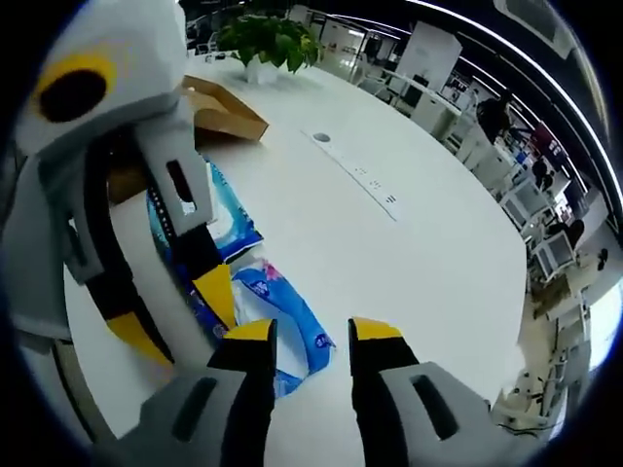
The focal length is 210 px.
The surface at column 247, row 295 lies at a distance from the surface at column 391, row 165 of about 42.5 cm.
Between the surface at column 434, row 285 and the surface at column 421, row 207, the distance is 17.3 cm.
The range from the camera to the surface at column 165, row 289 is 19.2 cm.
